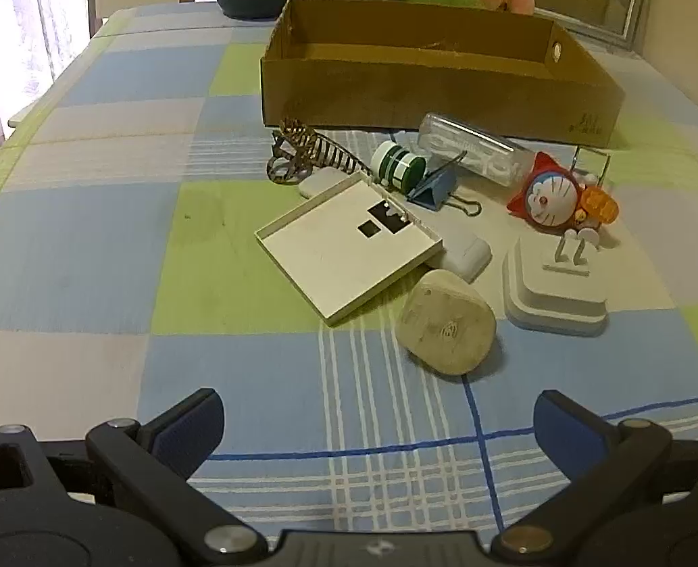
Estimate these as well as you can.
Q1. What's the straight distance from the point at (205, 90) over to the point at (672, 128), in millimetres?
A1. Close to 544 millimetres.

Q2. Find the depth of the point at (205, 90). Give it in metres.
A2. Maybe 0.484 metres.

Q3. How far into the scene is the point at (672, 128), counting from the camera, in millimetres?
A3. It's about 504 millimetres away.

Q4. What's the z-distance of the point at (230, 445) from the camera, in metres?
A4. That's 0.236 metres.

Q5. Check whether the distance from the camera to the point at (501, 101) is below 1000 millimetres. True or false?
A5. True.

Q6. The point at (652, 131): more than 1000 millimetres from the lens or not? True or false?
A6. False.

